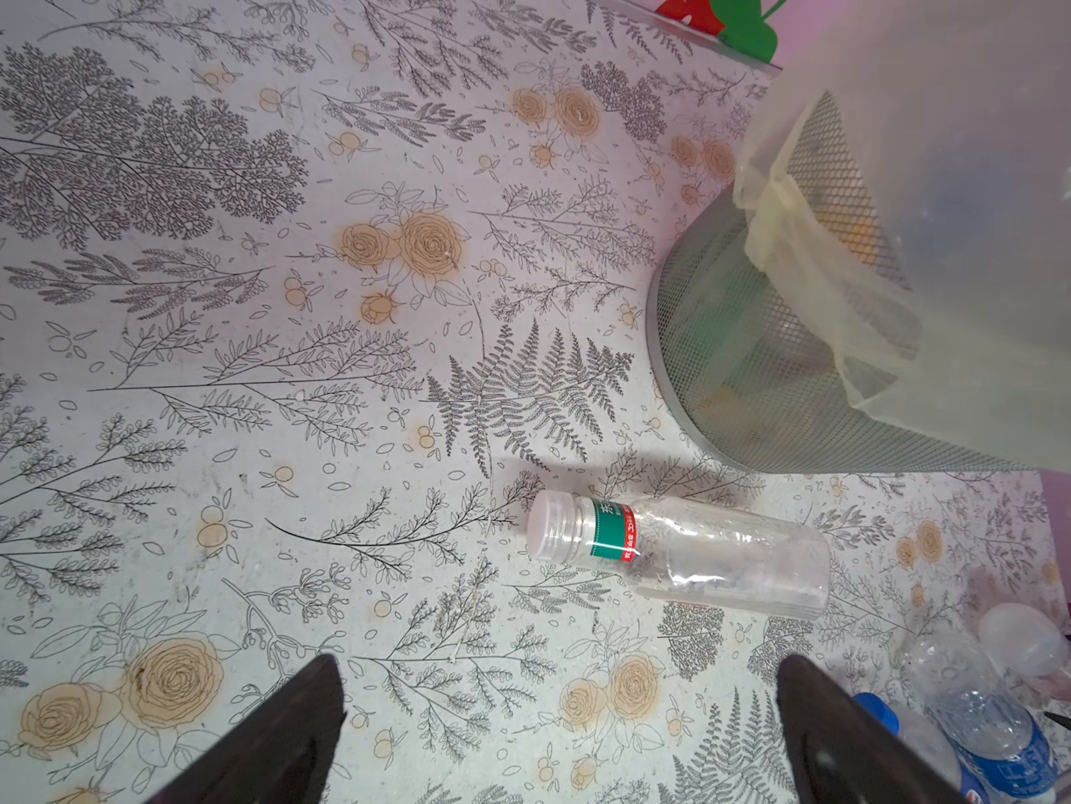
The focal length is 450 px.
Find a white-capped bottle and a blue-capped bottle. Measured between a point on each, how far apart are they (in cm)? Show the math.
White-capped bottle: at (691, 551), depth ~ 26.3 cm
Blue-capped bottle: at (986, 721), depth ~ 38.3 cm
Offset in the image plane ~ 33.2 cm
Depth offset = 38.3 - 26.3 = 12.0 cm
Straight-line distance = sqrt(offset in the image plane**2 + depth offset**2) = sqrt(33.2**2 + 12.0**2) = 35.3 cm
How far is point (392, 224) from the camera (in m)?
0.290
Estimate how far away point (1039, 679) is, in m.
0.438
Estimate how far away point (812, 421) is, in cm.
25.4
